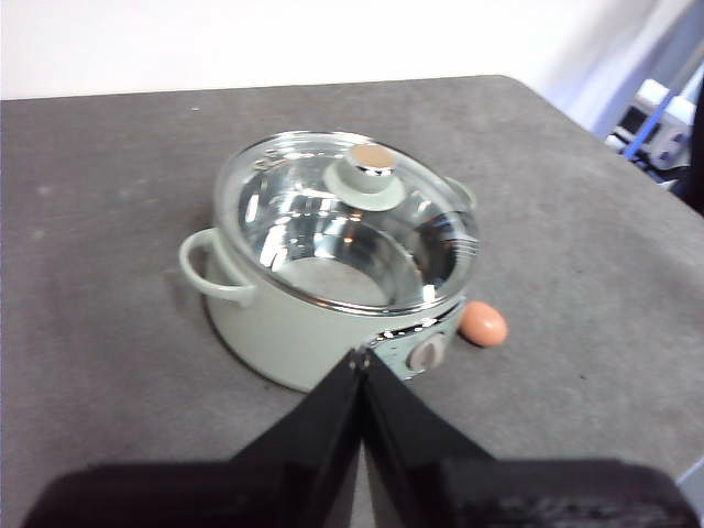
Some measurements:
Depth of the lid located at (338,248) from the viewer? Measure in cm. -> 56.2 cm
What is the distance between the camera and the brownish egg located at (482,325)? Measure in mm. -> 528 mm
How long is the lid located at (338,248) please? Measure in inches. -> 9.1 in
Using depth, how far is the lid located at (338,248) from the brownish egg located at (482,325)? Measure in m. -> 0.178 m
